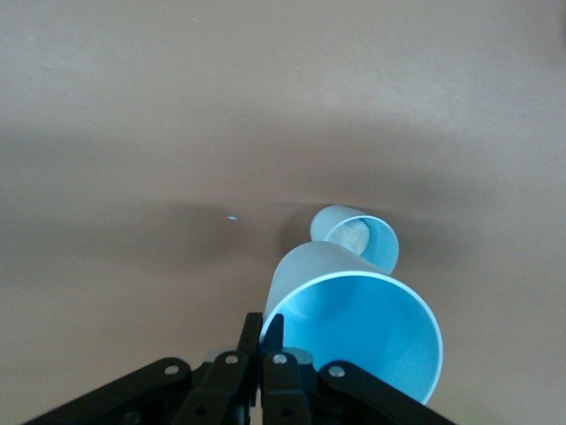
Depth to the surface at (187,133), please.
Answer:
34.1 centimetres
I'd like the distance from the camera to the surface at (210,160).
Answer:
35.2 centimetres
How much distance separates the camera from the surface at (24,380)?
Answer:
38.8 centimetres
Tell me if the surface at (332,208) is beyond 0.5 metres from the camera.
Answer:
No
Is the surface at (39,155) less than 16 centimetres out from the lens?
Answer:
No
